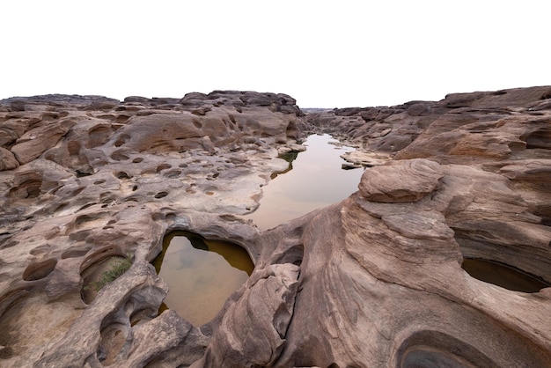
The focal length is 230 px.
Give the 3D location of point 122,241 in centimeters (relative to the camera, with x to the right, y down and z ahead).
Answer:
(-472, 178, 696)

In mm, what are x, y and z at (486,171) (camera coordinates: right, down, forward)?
(6536, -396, 6984)

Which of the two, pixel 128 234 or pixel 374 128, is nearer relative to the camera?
pixel 128 234

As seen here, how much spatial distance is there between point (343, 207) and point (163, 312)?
5132 mm

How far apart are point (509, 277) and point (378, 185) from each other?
4.83 metres

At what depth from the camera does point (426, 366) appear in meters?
3.51

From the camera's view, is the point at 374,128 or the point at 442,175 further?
the point at 374,128

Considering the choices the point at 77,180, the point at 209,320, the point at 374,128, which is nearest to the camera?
the point at 209,320

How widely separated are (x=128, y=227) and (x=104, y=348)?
12.6 feet

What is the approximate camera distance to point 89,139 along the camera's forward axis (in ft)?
48.6

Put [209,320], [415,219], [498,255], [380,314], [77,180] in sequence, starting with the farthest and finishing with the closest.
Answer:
[77,180] → [498,255] → [209,320] → [415,219] → [380,314]

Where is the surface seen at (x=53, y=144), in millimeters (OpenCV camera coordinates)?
(-13351, -2353, 13531)

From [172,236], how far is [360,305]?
7.25 metres

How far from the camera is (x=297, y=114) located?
150ft

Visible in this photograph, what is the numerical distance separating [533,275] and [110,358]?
405 inches

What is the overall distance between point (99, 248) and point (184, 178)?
7.25m

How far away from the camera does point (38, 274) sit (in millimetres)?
5906

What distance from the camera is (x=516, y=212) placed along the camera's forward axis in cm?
593

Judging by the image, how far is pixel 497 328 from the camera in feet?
10.5

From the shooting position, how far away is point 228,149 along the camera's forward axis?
2222 cm

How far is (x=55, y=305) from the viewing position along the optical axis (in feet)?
17.0

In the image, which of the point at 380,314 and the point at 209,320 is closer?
the point at 380,314

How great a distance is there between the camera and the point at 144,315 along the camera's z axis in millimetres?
5383
